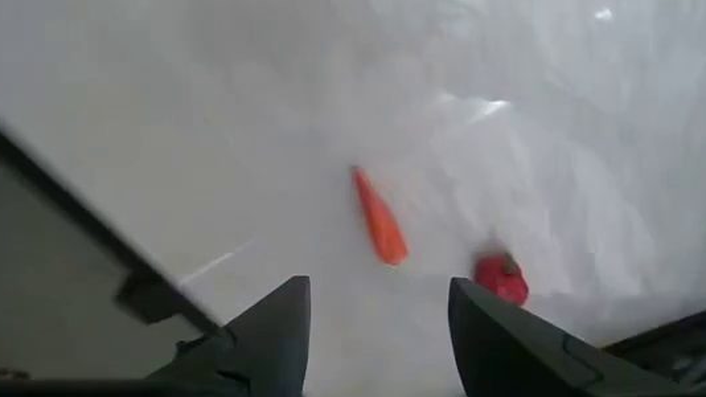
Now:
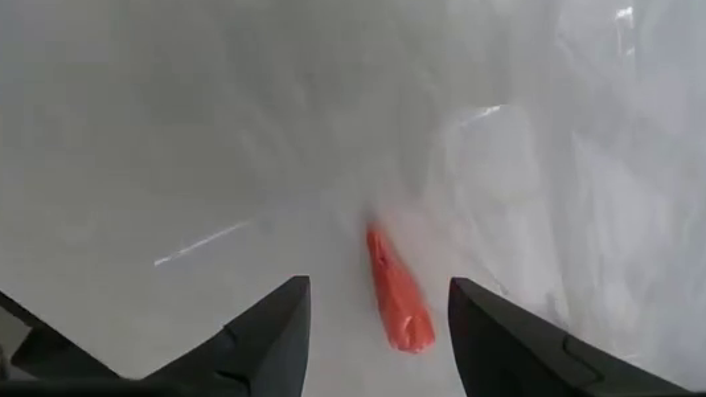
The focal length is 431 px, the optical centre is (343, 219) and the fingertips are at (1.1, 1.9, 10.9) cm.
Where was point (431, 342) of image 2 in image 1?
[406, 256]
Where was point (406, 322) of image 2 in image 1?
[387, 241]
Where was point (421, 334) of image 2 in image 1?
[399, 250]
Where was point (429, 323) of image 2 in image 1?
[403, 242]
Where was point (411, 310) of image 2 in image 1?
[390, 231]
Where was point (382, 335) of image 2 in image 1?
[371, 251]
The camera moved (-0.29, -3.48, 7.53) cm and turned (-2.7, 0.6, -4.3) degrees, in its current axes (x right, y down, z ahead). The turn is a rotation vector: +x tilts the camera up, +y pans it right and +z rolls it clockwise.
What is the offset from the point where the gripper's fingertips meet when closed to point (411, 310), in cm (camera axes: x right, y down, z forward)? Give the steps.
In image 1: (390, 231)
Lens distortion: small
Corrected for the turn = (390, 231) rotated by (2.7, -0.6, 4.3) degrees = (385, 214)
Parallax in y = 214 - 310 = -96 px
Pixels from centre = 214 - 219 = -5 px
Depth = (focal length * move down - pixels from centre * move ahead) / parallax = (431 * (-3.48) - (-5) * 7.53) / (-96) = (-1499.88 - (-37.65)) / (-96) = -1462.23 / (-96) = 15.2 cm
Right of the camera = (x - centre x) * depth / focal length = (411 - 343) * 15.2 / 431 = 2.4 cm
Down from the camera = (y - centre y) * depth / focal length = (310 - 219) * 15.2 / 431 = 3.2 cm
Offset = (right, down, depth) - fingertips = (2.4, 3.2, 15.2) - (1.1, 1.9, 10.9) = (1.3, 1.3, 4.3) cm
If I closed now, would that point be between the fingertips? no
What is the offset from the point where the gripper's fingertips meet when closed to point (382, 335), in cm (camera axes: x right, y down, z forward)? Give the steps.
In image 1: (371, 251)
Lens distortion: small
Corrected for the turn = (371, 251) rotated by (2.7, -0.6, 4.3) degrees = (365, 232)
Parallax in y = 232 - 335 = -103 px
Pixels from centre = 232 - 219 = 13 px
Depth = (focal length * move down - pixels from centre * move ahead) / parallax = (431 * (-3.48) - 13 * 7.53) / (-103) = (-1499.88 - 97.89) / (-103) = -1597.77 / (-103) = 15.5 cm
Right of the camera = (x - centre x) * depth / focal length = (382 - 343) * 15.5 / 431 = 1.4 cm
Down from the camera = (y - centre y) * depth / focal length = (335 - 219) * 15.5 / 431 = 4.2 cm
Offset = (right, down, depth) - fingertips = (1.4, 4.2, 15.5) - (1.1, 1.9, 10.9) = (0.3, 2.3, 4.6) cm
If I closed now, would that point be between the fingertips? no
